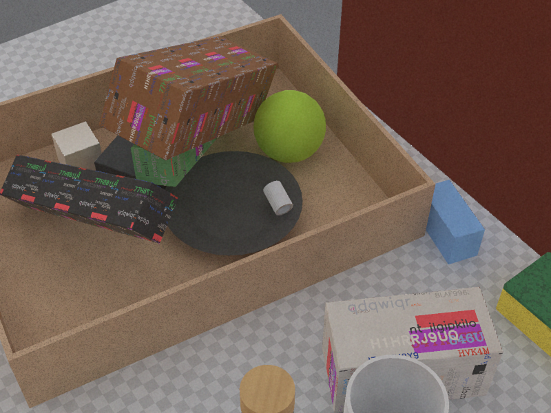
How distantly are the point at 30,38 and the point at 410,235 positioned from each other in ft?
1.793

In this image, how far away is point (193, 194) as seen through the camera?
838mm

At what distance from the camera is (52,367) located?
665 millimetres

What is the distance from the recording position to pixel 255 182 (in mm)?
851

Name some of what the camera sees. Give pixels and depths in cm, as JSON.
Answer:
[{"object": "box", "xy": [91, 197], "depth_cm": 72.8}, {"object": "plate", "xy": [232, 204], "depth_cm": 83.3}, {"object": "cube", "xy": [77, 146], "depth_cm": 84.0}]

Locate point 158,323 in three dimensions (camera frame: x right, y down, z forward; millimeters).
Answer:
(-99, 99, 696)

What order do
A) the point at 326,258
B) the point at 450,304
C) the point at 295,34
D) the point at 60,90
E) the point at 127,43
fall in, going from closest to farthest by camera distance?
1. the point at 450,304
2. the point at 326,258
3. the point at 60,90
4. the point at 295,34
5. the point at 127,43

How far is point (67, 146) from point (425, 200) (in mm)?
364

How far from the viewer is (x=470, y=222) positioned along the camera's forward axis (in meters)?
0.773

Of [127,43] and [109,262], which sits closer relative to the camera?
[109,262]

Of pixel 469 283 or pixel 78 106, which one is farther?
pixel 78 106

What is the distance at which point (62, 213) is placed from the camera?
0.766 metres

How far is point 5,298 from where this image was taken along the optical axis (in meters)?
0.760

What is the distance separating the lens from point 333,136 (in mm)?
905

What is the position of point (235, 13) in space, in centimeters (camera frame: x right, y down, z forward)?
(-5.2, -24.9, 106.3)

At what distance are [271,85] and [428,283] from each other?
320 millimetres

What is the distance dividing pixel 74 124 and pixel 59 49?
0.165m

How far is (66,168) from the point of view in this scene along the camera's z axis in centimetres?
76.3
